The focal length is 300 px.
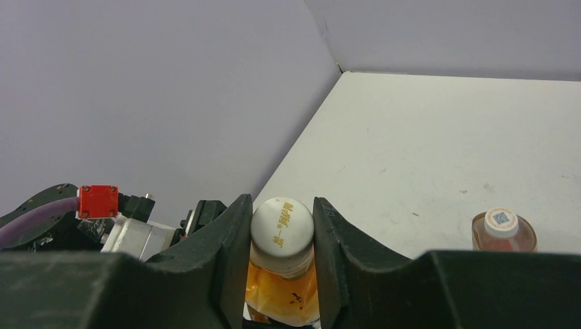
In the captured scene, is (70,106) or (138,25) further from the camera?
(138,25)

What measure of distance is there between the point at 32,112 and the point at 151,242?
446 mm

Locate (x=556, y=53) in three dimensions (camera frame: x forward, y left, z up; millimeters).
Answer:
(526, -480, 197)

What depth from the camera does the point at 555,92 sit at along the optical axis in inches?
21.47

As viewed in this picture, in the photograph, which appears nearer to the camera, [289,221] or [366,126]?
[289,221]

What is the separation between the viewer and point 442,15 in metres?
0.585

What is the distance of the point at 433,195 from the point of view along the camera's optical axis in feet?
1.827

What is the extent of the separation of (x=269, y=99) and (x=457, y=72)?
44.8 cm

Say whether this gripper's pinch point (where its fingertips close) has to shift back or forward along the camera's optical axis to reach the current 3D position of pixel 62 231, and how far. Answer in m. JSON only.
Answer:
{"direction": "forward", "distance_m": 0.049}

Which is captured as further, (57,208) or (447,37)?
(447,37)

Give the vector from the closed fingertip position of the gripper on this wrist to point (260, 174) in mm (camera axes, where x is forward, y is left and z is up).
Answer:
(654, 71, -10)

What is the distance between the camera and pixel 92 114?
510mm

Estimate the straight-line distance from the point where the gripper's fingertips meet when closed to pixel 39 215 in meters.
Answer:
0.156

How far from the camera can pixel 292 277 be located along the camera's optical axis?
0.500ft

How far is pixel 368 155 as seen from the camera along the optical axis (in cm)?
68.7

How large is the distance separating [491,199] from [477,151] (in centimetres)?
10.4

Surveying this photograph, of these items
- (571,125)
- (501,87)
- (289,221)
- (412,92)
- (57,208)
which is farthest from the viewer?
(412,92)

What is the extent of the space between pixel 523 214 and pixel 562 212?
0.047m

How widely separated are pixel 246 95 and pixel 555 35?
598mm

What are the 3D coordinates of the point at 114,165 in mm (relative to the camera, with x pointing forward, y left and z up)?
(552, 326, -3)

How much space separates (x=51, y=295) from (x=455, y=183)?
2.021ft

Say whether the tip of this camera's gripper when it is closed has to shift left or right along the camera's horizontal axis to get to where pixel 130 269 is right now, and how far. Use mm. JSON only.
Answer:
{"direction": "left", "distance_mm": 18}

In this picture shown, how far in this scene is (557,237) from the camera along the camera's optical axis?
1.399ft

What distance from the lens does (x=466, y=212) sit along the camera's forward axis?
509mm

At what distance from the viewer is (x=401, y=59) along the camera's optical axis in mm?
746

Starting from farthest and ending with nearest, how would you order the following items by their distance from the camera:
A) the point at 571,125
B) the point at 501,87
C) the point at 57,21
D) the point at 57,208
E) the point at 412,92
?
1. the point at 412,92
2. the point at 501,87
3. the point at 571,125
4. the point at 57,21
5. the point at 57,208

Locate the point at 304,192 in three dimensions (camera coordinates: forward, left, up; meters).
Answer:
(0.724, -0.039, -0.068)
